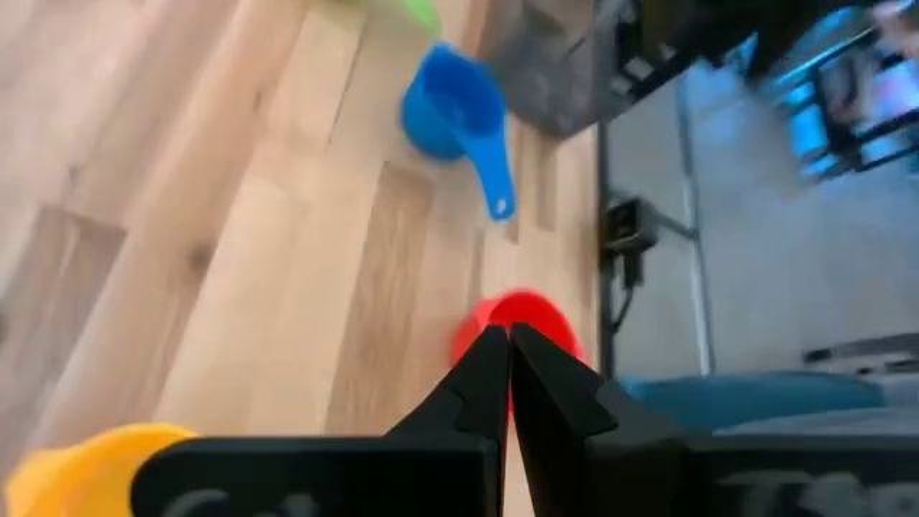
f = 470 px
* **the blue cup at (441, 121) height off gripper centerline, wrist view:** 3.7 cm up
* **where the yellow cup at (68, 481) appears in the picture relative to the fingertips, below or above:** below
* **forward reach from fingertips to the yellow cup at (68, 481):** 5.0 cm
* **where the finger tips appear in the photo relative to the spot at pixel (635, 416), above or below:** above
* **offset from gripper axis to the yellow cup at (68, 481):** 17.3 cm to the left and 9.3 cm down
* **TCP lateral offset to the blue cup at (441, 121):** 2.8 cm to the left
